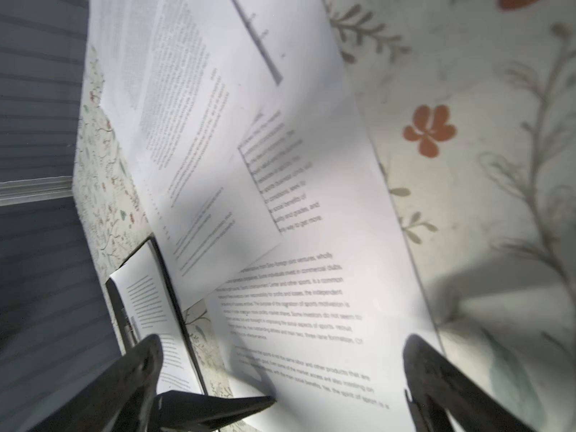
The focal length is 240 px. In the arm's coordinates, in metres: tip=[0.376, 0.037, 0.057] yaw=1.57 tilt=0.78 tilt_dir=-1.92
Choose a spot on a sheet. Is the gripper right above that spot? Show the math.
Sheet: pixel (316, 315)
Going straight down, the gripper lands at: (343, 295)
Offset right in the image: about -0.017 m
Offset up in the image: about -0.019 m
Image right, in the arm's axes = (cos(yaw), sin(yaw)) = (cos(1.57), sin(1.57)) = (0.001, 1.000)
Image up, in the arm's axes = (-sin(yaw), cos(yaw)) = (-1.000, 0.001)
Move = offset right * image right + offset up * image up = -0.017 * (0.001, 1.000) + (-0.019) * (-1.000, 0.001) = (0.019, -0.017) m
New position = tip + move = (0.376, 0.037) + (0.019, -0.017) = (0.395, 0.020) m
Length of the move = sqrt(0.019^2 + (-0.017)^2) = 0.025 m
Lined up (within 0.02 m)? 0.025 >= 0.02, so no
